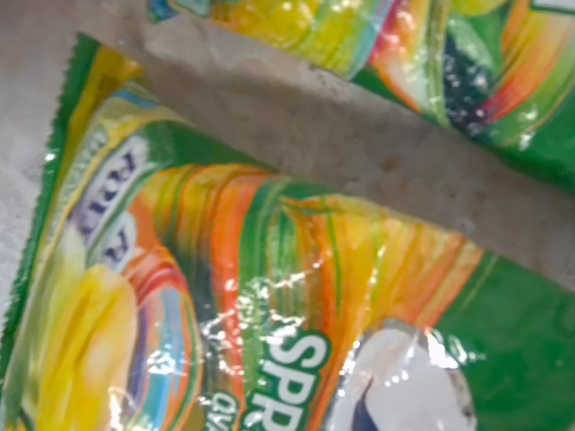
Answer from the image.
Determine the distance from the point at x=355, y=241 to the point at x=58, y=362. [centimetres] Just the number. 8.1
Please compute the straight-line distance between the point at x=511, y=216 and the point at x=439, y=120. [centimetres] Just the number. 3.4
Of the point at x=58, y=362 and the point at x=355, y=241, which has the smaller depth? point at x=355, y=241
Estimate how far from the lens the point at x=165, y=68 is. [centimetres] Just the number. 15.5
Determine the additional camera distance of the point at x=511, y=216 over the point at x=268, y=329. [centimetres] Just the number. 2.9
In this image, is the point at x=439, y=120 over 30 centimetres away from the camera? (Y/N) N
